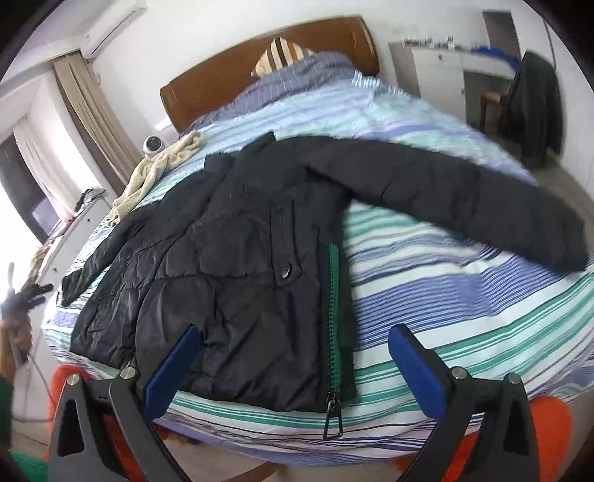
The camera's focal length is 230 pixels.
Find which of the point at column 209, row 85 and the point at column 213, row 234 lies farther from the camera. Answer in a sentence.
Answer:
Of the pair the point at column 209, row 85 and the point at column 213, row 234, the one farther out is the point at column 209, row 85.
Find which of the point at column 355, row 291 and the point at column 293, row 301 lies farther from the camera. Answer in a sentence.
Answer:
Of the pair the point at column 355, row 291 and the point at column 293, row 301, the one farther out is the point at column 355, row 291.
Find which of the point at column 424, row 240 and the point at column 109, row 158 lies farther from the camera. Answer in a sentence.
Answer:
Of the pair the point at column 424, row 240 and the point at column 109, row 158, the one farther out is the point at column 109, row 158.
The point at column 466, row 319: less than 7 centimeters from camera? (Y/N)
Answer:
N
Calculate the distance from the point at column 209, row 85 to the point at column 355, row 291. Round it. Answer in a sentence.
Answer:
From the point at column 209, row 85 to the point at column 355, row 291 it is 199 centimeters.
